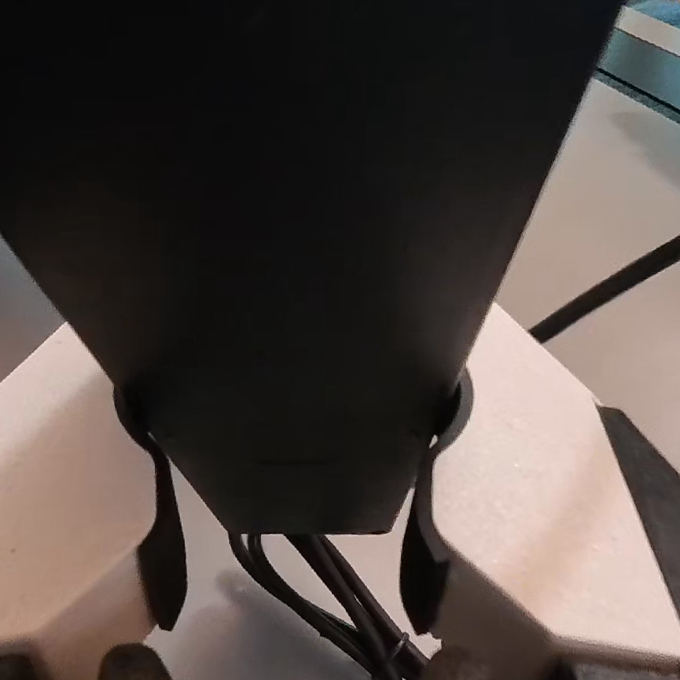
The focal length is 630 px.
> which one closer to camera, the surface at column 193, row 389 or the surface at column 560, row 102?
the surface at column 560, row 102
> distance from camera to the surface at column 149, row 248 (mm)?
62 millimetres
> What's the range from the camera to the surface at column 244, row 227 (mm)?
61 millimetres
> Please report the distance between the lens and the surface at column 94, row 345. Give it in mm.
78 millimetres
